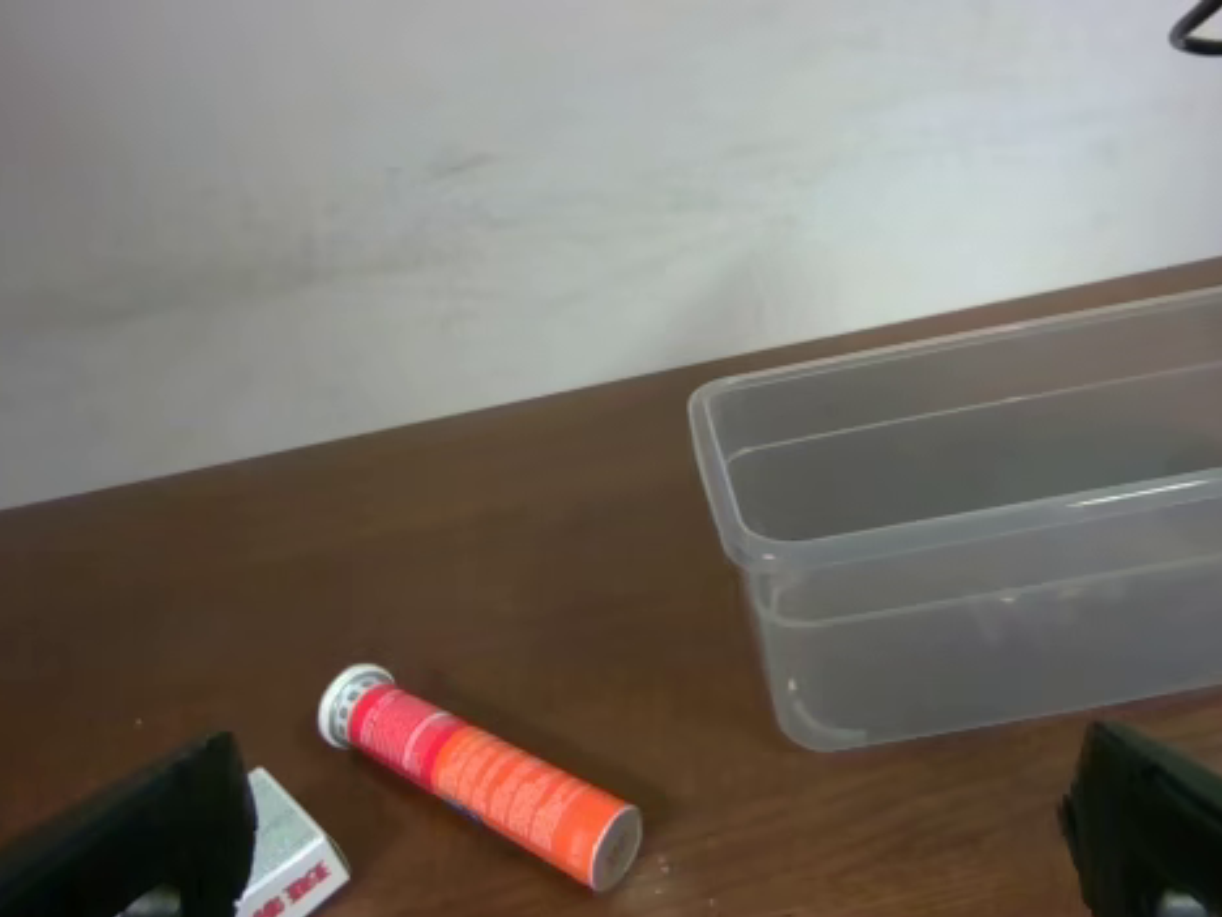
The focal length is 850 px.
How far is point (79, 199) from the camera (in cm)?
52.9
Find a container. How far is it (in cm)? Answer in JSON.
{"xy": [1035, 536], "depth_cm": 25.3}
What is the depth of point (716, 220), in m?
0.588
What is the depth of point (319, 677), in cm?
38.5
